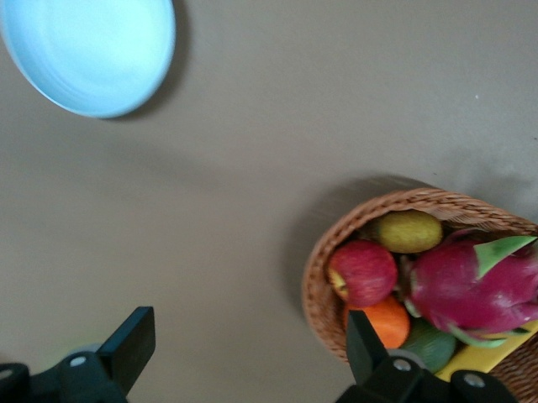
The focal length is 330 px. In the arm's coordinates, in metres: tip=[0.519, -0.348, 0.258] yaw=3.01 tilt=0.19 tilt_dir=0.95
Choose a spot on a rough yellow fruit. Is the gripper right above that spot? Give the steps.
Rough yellow fruit: at (409, 231)
Spot straight below the gripper: (281, 203)
Gap right in the image ≈ 0.139 m
Gap up in the image ≈ -0.013 m
Image right, in the arm's axes = (cos(yaw), sin(yaw)) = (cos(3.01), sin(3.01)) = (-0.991, 0.131)
Image up, in the arm's axes = (-sin(yaw), cos(yaw)) = (-0.131, -0.991)
Move = gap right × image right + gap up × image up = 0.139 × (-0.991, 0.131) + (-0.013) × (-0.131, -0.991) = (-0.136, 0.031) m
Goal = tip + move = (0.519, -0.348) + (-0.136, 0.031) = (0.383, -0.317) m
Distance to move = √((-0.136)² + 0.031²) = 0.139 m
Lined up (within 0.02 m)? 0.139 ≥ 0.02, so no
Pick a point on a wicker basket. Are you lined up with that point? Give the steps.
Wicker basket: at (458, 210)
Spot straight below the gripper: (281, 203)
Gap right in the image ≈ 0.190 m
Gap up in the image ≈ 0.008 m (as if seen from straight overhead; perspective puts the point's pixel below the landing spot)
Image right, in the arm's axes = (cos(yaw), sin(yaw)) = (cos(3.01), sin(3.01)) = (-0.991, 0.131)
Image up, in the arm's axes = (-sin(yaw), cos(yaw)) = (-0.131, -0.991)
Move = gap right × image right + gap up × image up = 0.190 × (-0.991, 0.131) + 0.008 × (-0.131, -0.991) = (-0.189, 0.017) m
Goal = tip + move = (0.519, -0.348) + (-0.189, 0.017) = (0.330, -0.331) m
Distance to move = √((-0.189)² + 0.017²) = 0.190 m
Lined up (within 0.02 m)? 0.190 ≥ 0.02, so no
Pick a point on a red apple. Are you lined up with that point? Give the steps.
Red apple: at (361, 270)
Spot straight below the gripper: (281, 203)
Gap right in the image ≈ 0.088 m
Gap up in the image ≈ -0.050 m
Image right, in the arm's axes = (cos(yaw), sin(yaw)) = (cos(3.01), sin(3.01)) = (-0.991, 0.131)
Image up, in the arm's axes = (-sin(yaw), cos(yaw)) = (-0.131, -0.991)
Move = gap right × image right + gap up × image up = 0.088 × (-0.991, 0.131) + (-0.050) × (-0.131, -0.991) = (-0.081, 0.061) m
Goal = tip + move = (0.519, -0.348) + (-0.081, 0.061) = (0.438, -0.287) m
Distance to move = √((-0.081)² + 0.061²) = 0.101 m
Lined up (within 0.02 m)? 0.101 ≥ 0.02, so no
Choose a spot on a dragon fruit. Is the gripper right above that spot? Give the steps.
Dragon fruit: at (473, 287)
Spot straight below the gripper: (281, 203)
Gap right in the image ≈ 0.188 m
Gap up in the image ≈ -0.054 m
Image right, in the arm's axes = (cos(yaw), sin(yaw)) = (cos(3.01), sin(3.01)) = (-0.991, 0.131)
Image up, in the arm's axes = (-sin(yaw), cos(yaw)) = (-0.131, -0.991)
Move = gap right × image right + gap up × image up = 0.188 × (-0.991, 0.131) + (-0.054) × (-0.131, -0.991) = (-0.179, 0.078) m
Goal = tip + move = (0.519, -0.348) + (-0.179, 0.078) = (0.340, -0.270) m
Distance to move = √((-0.179)² + 0.078²) = 0.195 m
Lined up (within 0.02 m)? 0.195 ≥ 0.02, so no
